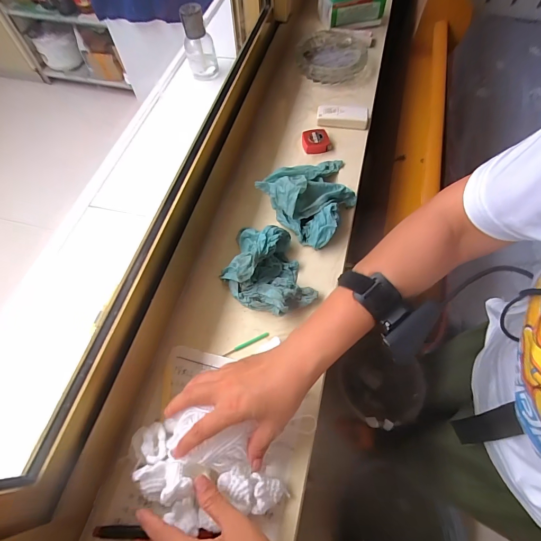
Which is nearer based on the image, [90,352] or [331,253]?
[90,352]

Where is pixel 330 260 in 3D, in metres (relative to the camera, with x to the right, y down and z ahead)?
(0.093, -0.015, 0.508)

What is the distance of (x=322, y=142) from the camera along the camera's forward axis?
0.597 metres

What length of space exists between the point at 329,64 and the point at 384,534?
1313 mm

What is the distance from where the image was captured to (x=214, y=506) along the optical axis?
304mm

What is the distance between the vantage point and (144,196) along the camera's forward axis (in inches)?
29.50

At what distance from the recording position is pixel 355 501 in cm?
104.6

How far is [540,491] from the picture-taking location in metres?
0.348

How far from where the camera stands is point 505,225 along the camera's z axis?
0.925 feet

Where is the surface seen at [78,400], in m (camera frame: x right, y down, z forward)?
(-0.186, 0.126, 0.317)

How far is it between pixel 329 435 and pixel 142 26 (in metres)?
2.440

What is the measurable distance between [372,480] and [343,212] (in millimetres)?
977

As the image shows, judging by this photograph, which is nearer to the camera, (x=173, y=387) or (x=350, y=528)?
(x=173, y=387)

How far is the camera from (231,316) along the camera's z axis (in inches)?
18.42

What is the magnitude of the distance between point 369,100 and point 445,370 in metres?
0.583

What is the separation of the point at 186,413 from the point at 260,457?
0.300 ft

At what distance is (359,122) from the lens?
63.7 cm

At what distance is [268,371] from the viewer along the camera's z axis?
1.067 ft

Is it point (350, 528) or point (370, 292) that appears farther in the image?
point (350, 528)

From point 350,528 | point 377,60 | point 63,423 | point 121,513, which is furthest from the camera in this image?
point 350,528

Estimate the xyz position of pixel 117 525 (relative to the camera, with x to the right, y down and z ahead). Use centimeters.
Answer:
(-16.3, 27.2, 34.9)

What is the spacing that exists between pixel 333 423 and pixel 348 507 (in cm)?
24.3

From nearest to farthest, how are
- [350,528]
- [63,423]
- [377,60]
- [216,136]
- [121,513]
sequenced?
[63,423], [121,513], [216,136], [377,60], [350,528]
